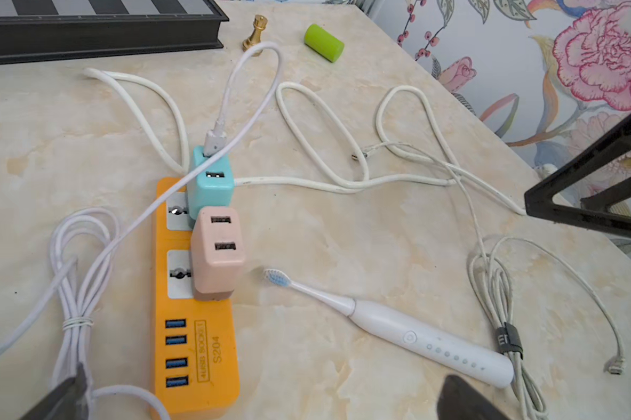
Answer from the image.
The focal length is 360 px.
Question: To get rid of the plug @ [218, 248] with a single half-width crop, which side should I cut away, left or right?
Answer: left

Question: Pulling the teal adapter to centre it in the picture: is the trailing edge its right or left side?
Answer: left

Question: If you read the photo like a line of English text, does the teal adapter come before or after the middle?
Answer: before

